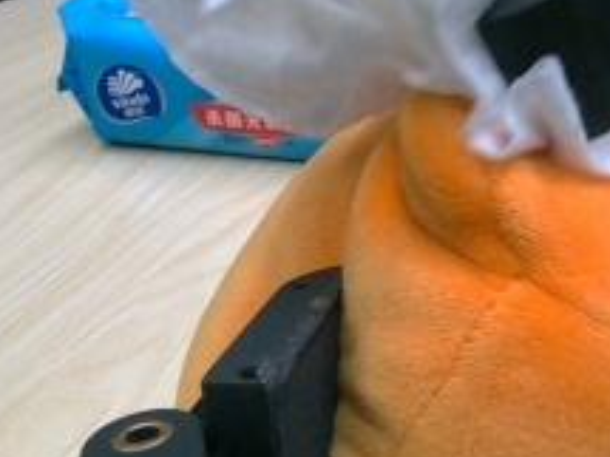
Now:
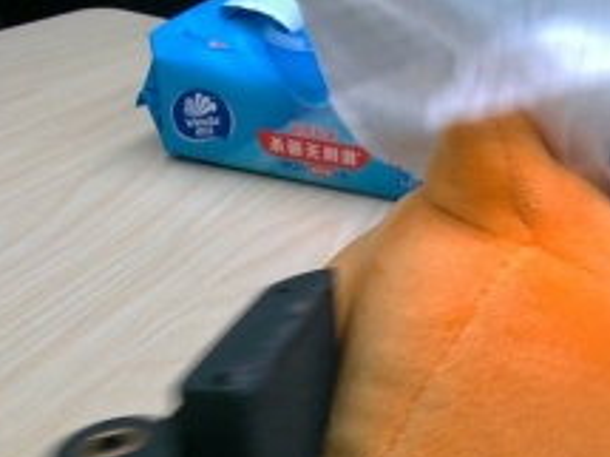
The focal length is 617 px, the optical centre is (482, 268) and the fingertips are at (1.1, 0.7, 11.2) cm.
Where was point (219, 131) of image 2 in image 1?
[150, 110]
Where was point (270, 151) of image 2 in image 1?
[208, 126]
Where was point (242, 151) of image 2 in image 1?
[178, 129]
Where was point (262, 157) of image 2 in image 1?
[200, 133]
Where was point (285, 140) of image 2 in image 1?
[222, 112]
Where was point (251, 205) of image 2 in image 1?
[193, 187]
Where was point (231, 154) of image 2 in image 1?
[167, 134]
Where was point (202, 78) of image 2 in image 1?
[122, 52]
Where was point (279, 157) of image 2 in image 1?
[218, 131]
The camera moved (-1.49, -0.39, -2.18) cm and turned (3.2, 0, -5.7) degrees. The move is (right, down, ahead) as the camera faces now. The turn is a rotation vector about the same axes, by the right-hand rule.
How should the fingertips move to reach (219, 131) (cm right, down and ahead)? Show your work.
Same point in image 1: (150, 110)
Lens distortion: small
Corrected for the turn = (150, 110) rotated by (-3.2, 0, 5.7) degrees = (170, 115)
Shift in x = 170 − 219 = -49 px
Pixels from centre = 170 − 482 = -312 px
Depth = (focal length × move right − pixels from centre × move ahead) / shift = (617 × (-1.49) − (-312) × (-2.18)) / (-49) = (-919.33 − 680.16) / (-49) = -1599.49 / (-49) = 32.6 cm
Right of the camera = (x − centre x) × depth / focal length = (219 − 482) × 32.6 / 617 = -13.9 cm
Down from the camera = (y − centre y) × depth / focal length = (131 − 268) × 32.6 / 617 = -7.2 cm
From the fingertips = (right, down, depth) − fingertips = (-13.9, -7.2, 32.6) − (1.1, 0.7, 11.2) = (-15.0, -7.9, 21.4) cm
Would the fingertips close on that exact spot? no
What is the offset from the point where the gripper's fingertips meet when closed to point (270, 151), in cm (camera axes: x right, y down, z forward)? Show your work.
Same point in image 1: (208, 126)
Lens distortion: small
Corrected for the turn = (208, 126) rotated by (-3.2, 0, 5.7) degrees = (225, 136)
Shift in x = 225 − 270 = -45 px
Pixels from centre = 225 − 482 = -257 px
Depth = (focal length × move right − pixels from centre × move ahead) / shift = (617 × (-1.49) − (-257) × (-2.18)) / (-45) = (-919.33 − 560.26) / (-45) = -1479.59 / (-45) = 32.9 cm
Right of the camera = (x − centre x) × depth / focal length = (270 − 482) × 32.9 / 617 = -11.3 cm
Down from the camera = (y − centre y) × depth / focal length = (151 − 268) × 32.9 / 617 = -6.2 cm
From the fingertips = (right, down, depth) − fingertips = (-11.3, -6.2, 32.9) − (1.1, 0.7, 11.2) = (-12.4, -6.9, 21.7) cm
Would the fingertips close on that exact spot? no
